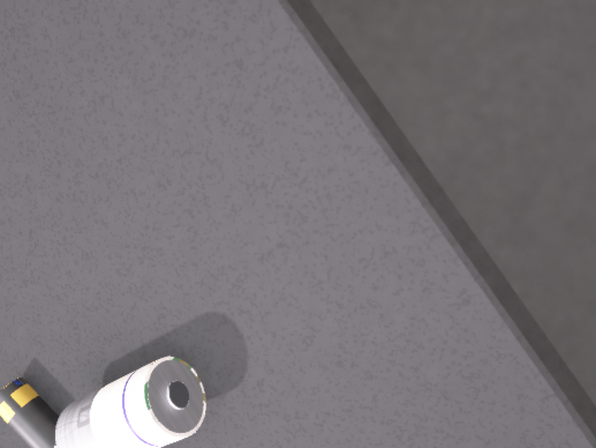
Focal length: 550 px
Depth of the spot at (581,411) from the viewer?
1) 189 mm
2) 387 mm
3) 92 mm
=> 1
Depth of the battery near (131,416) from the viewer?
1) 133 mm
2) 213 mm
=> 2
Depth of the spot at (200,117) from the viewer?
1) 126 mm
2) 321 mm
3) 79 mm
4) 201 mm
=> 4
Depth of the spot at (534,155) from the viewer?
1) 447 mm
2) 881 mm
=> 2
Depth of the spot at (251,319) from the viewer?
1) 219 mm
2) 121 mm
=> 1
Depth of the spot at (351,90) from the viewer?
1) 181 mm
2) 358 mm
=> 1
